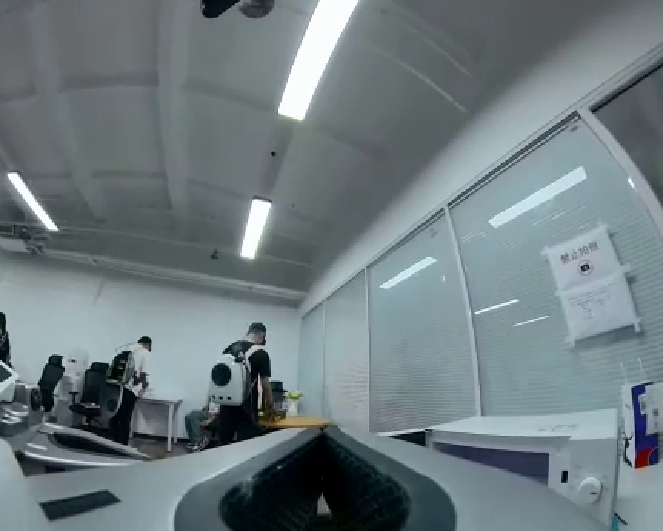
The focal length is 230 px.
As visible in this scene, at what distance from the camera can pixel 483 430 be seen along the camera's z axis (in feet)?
1.224

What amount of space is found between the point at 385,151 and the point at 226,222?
2.658 m

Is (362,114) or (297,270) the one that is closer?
(362,114)

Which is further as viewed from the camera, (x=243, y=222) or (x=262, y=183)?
(x=243, y=222)

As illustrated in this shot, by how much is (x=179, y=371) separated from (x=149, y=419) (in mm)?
894

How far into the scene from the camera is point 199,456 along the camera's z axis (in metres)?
0.055

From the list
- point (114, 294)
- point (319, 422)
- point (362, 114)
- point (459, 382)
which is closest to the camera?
point (459, 382)

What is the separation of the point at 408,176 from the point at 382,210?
0.443 metres

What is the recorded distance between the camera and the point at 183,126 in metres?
2.328

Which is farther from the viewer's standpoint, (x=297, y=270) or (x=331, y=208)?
(x=297, y=270)

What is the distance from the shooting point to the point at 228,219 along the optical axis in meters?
3.689

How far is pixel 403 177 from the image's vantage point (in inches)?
88.95

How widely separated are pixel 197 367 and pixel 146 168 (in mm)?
3021

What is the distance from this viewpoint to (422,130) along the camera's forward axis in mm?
2134

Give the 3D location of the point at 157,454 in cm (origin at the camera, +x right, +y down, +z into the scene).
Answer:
(-219.9, 224.9, 185.7)

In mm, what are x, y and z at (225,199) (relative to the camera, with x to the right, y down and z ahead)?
(-1568, -1031, 3333)

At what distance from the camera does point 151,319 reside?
3106 mm

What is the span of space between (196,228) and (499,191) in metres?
4.241

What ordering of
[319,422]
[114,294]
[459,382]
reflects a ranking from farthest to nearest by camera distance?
[114,294] → [319,422] → [459,382]

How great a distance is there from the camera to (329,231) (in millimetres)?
3744

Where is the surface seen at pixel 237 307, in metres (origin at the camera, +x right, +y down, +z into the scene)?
(-1.636, 0.687, 3.824)

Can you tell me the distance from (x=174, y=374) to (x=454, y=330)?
375.8 centimetres

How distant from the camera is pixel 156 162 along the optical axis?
2632mm
